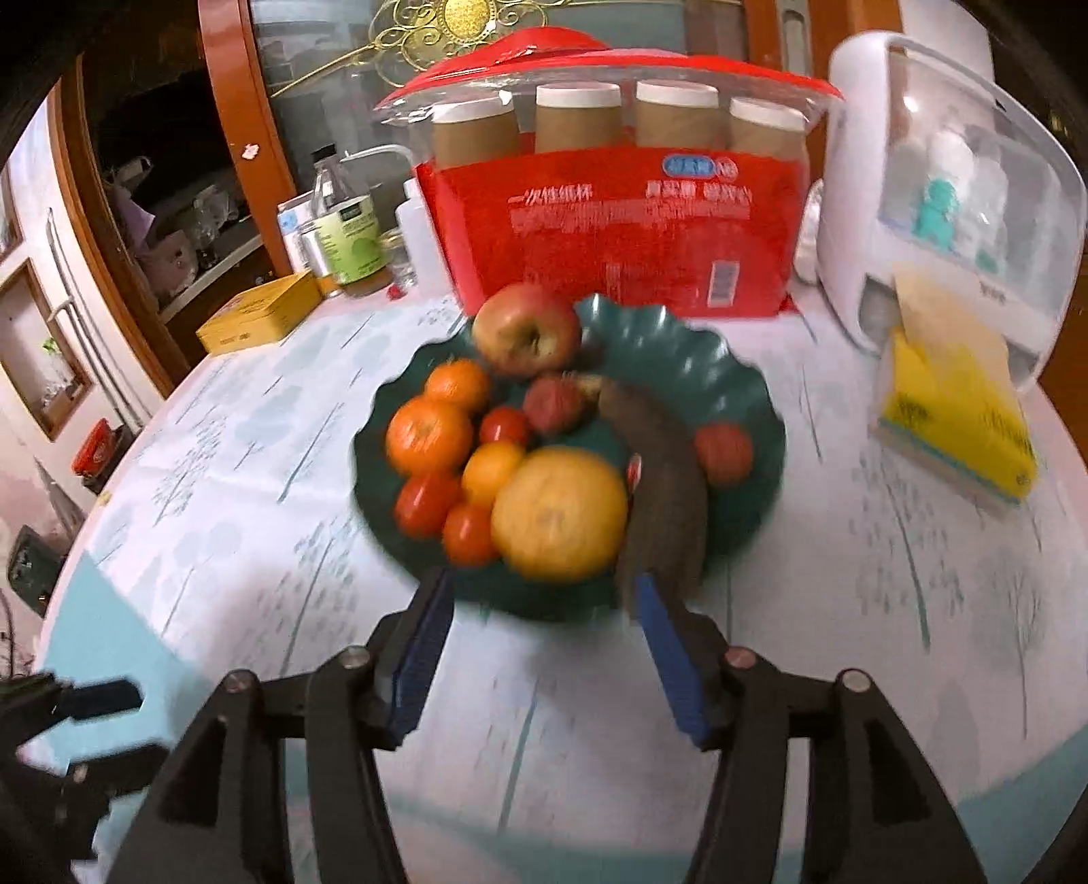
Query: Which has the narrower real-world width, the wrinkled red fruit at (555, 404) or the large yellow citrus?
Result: the wrinkled red fruit
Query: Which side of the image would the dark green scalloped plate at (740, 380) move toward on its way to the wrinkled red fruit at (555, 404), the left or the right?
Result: left
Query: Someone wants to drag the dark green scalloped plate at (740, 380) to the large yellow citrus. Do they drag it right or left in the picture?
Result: left
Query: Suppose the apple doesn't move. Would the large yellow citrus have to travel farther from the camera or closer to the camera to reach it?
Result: farther
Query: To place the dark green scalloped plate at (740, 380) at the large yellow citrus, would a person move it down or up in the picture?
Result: down
